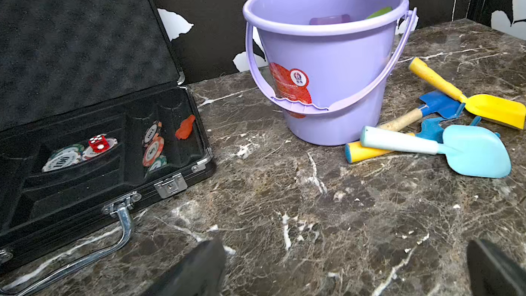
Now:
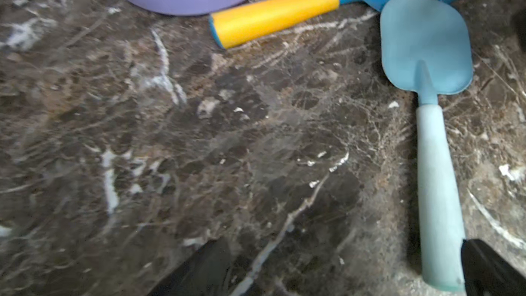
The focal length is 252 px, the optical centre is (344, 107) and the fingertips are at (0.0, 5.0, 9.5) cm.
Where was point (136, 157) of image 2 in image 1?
[300, 220]
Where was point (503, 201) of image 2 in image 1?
out of view
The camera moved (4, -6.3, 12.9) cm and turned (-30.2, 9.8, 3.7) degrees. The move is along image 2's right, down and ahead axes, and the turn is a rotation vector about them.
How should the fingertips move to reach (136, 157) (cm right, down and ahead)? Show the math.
In image 1: (300, 220)
Lens distortion: small
Corrected for the turn = (300, 220) rotated by (30.2, -9.8, -3.7) degrees = (262, 86)
Parallax in x = 262 - 136 = 126 px
Pixels from centre = 262 - 344 = -82 px
Depth = (focal length * move right - pixels from centre * move ahead) / parallax = (252 * 4 - (-82) * 12.9) / 126 = (1008 - (-1057.8)) / 126 = 2065.8 / 126 = 16.4 cm
Right of the camera ≈ -13.5 cm
Down from the camera ≈ 3.1 cm
Offset = (right, down, depth) - fingertips = (-13.5, 3.1, 16.4) - (0.0, 5.0, 9.5) = (-13.5, -1.9, 6.9) cm
Is that point where the fingertips would close? no
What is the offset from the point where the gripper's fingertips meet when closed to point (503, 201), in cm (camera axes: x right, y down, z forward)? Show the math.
In image 1: out of view, so can't triangulate
Estimated depth ≈ 17.1 cm
Right of the camera ≈ 10.8 cm
Down from the camera ≈ 6.0 cm
Offset = (right, down, depth) - fingertips = (10.8, 6.0, 17.1) - (0.0, 5.0, 9.5) = (10.8, 1.0, 7.6) cm
Is that point where the fingertips would close? no
